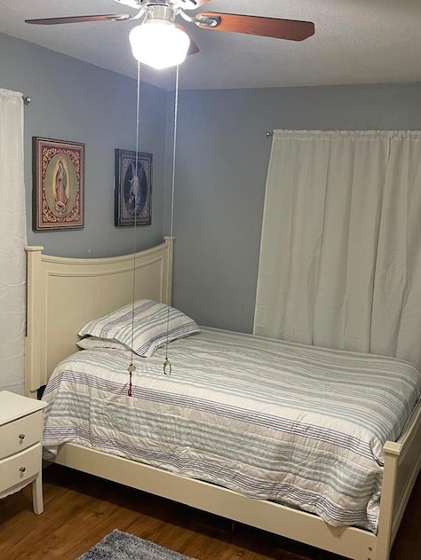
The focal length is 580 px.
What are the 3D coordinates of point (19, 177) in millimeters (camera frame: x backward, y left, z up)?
(-3072, 1014, 542)

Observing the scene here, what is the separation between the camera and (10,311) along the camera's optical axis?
10.3 feet

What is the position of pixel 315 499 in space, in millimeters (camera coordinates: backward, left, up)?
(-2559, -470, -979)

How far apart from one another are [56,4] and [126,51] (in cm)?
76

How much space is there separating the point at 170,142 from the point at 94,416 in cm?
223

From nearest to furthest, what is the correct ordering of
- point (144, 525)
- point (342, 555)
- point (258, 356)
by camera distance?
point (342, 555)
point (144, 525)
point (258, 356)

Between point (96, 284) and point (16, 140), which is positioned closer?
point (16, 140)

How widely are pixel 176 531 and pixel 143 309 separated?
143cm

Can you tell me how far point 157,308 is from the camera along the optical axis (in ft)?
12.9

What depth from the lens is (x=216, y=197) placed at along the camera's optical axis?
4.24 metres

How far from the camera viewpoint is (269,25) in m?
1.89

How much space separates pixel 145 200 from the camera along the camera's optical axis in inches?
165

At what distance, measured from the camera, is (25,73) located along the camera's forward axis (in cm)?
310

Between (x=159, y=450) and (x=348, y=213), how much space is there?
1930mm

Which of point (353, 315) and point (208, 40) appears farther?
point (353, 315)

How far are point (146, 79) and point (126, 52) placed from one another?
0.76m

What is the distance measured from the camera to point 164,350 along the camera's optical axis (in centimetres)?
355

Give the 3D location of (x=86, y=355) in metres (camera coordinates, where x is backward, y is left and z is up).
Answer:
(-3.33, 0.71, -0.43)

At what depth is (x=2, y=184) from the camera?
9.80ft

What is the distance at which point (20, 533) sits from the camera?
113 inches

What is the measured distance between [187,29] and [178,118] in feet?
5.66

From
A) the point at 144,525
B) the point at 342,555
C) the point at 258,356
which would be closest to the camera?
the point at 342,555

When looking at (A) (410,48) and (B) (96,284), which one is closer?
(A) (410,48)
